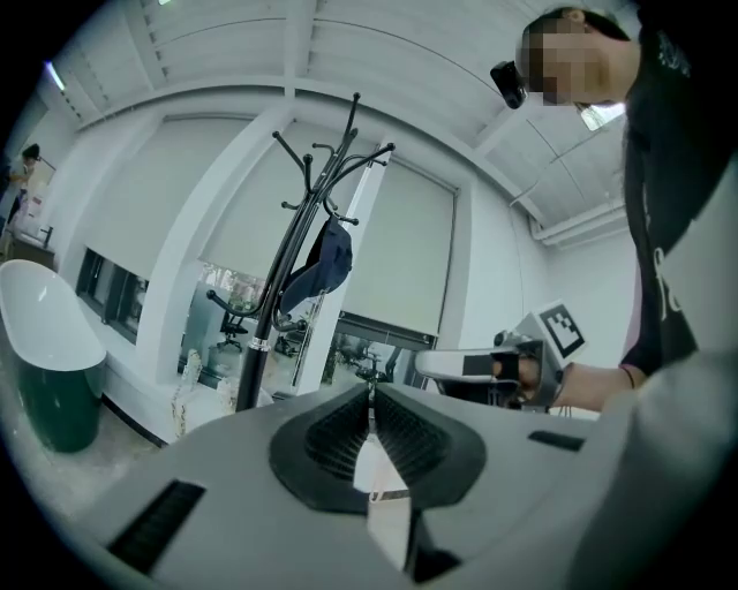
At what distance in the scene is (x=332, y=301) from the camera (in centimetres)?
83.1

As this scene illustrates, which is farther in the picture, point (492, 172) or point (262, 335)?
point (492, 172)

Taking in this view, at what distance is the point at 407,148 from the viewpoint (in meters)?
1.20

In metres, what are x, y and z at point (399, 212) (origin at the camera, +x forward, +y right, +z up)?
(1.238, 0.217, 0.631)

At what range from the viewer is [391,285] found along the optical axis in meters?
1.15

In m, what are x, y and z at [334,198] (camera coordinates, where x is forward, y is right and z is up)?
(1.047, -0.236, 0.639)

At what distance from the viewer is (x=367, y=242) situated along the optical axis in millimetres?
1134

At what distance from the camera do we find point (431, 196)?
1.36 meters

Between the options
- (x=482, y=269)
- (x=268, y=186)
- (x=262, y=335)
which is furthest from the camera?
(x=482, y=269)

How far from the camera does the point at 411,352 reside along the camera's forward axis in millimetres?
1271

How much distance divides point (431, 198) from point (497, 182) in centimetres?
86.9

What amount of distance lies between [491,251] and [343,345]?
1363 millimetres

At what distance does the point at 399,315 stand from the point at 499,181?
1.64m

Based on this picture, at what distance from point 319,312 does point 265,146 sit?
51.43 inches

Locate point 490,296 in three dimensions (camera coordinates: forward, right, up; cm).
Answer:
(115.4, 89.5, -0.8)

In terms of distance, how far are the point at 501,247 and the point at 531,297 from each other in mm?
615

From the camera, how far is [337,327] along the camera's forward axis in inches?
43.39

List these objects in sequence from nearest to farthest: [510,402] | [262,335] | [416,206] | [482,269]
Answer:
[510,402] < [262,335] < [482,269] < [416,206]

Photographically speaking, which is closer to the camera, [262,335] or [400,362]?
[262,335]

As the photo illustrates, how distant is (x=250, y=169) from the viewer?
35.80 inches

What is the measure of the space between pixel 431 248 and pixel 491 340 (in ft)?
2.72

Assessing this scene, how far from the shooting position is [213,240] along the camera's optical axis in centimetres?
81.0
